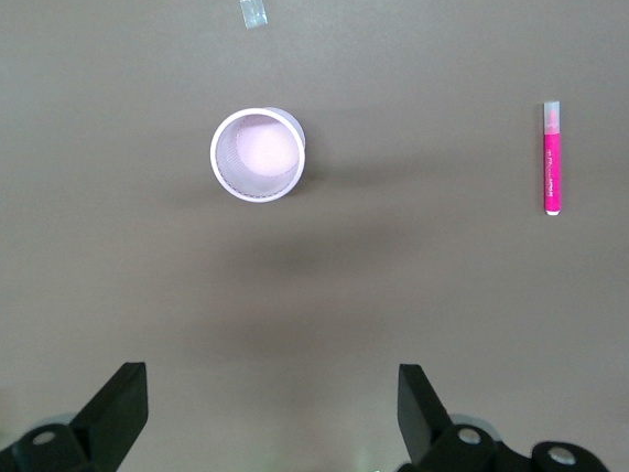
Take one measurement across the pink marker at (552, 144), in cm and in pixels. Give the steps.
Actual size: about 13.2 cm
Opposite edges: (552, 101), (553, 215)
Size in the image = sqrt((553 - 552)^2 + (215 - 101)^2) = 114 px
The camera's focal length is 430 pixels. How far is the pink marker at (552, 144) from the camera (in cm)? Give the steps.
Depth = focal length * actual size / size in the image = 430 * 13.2 / 114 = 49.8 cm
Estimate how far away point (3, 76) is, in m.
0.492
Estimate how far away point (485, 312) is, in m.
0.551
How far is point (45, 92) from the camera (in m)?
0.495
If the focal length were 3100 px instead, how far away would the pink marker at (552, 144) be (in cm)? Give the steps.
Depth = focal length * actual size / size in the image = 3100 * 13.2 / 114 = 358.9 cm
